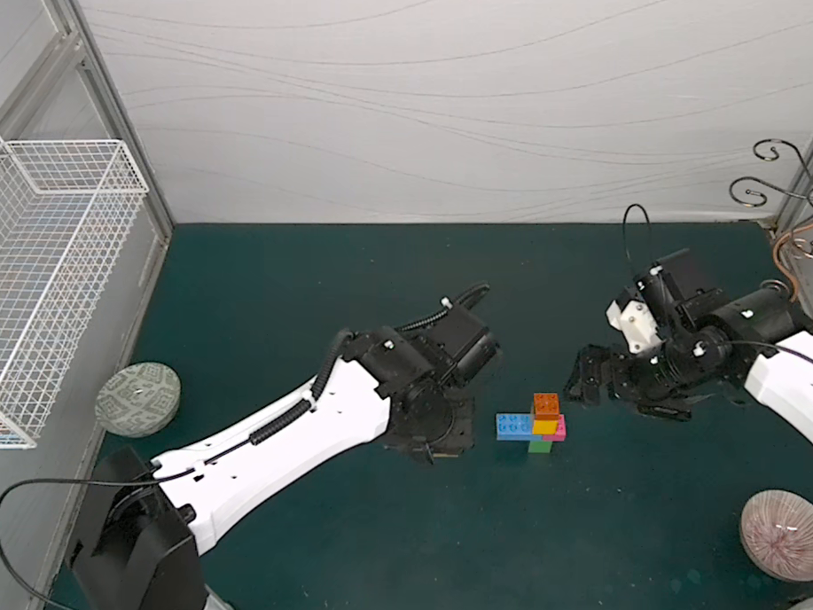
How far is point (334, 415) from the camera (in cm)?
51.3
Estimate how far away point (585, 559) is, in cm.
84.3
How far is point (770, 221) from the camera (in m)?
1.255
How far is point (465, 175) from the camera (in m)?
1.200
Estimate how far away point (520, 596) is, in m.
0.819
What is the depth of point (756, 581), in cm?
82.8
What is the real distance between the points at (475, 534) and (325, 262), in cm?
55.1
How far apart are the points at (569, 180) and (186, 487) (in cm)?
92.3
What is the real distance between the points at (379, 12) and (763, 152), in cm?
57.8
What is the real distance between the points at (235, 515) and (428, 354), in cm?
23.3
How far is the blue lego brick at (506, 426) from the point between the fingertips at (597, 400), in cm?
16.1
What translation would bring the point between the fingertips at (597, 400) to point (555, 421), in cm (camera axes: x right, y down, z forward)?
-3.9, 4.2, 7.5
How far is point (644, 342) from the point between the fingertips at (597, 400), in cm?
11.1
